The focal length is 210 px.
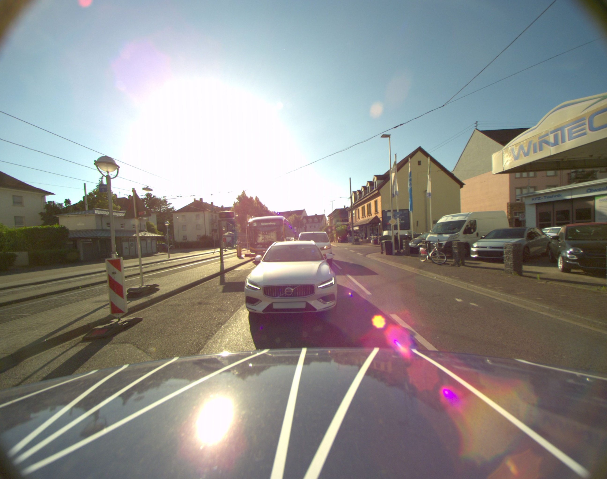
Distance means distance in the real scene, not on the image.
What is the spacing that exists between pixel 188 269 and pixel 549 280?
630 inches

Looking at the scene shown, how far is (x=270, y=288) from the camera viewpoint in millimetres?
3793

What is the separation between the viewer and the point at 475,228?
1157 cm

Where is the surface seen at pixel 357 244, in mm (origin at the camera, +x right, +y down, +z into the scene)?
(7826, 408, 31826)

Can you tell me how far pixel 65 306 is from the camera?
6166 millimetres

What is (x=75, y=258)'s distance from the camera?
21.1 m

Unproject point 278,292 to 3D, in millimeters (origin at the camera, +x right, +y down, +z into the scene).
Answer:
(-430, 839, 3516)

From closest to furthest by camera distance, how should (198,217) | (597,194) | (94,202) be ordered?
(597,194) → (94,202) → (198,217)

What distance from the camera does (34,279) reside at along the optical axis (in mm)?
12385

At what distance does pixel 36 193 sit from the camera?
31.9 metres

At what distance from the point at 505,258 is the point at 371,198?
1107 inches

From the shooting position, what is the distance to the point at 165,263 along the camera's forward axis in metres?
17.7

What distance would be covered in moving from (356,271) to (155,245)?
3373 centimetres

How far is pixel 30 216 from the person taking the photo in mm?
31384

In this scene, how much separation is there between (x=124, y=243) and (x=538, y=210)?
42.5 metres

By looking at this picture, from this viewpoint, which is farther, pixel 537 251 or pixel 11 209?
pixel 11 209

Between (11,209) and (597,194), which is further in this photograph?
(11,209)

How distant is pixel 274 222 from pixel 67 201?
122 ft

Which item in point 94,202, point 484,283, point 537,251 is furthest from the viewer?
point 94,202

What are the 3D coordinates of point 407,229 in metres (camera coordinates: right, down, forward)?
(14.24, -1.71, 29.47)

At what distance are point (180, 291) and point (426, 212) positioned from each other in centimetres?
3133

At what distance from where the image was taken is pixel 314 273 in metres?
4.43

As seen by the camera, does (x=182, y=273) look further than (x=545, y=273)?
Yes
